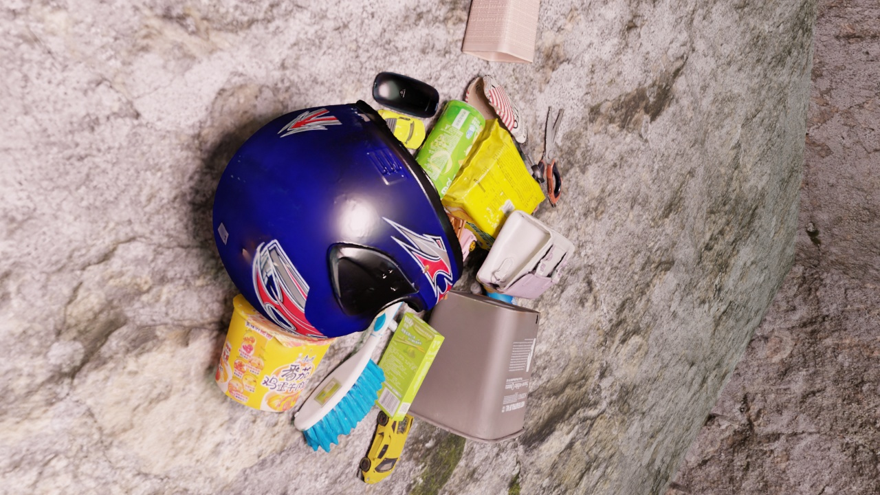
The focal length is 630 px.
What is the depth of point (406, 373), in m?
1.015
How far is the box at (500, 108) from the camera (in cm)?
107.7
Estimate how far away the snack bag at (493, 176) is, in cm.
109.5
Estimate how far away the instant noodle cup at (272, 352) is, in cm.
80.9
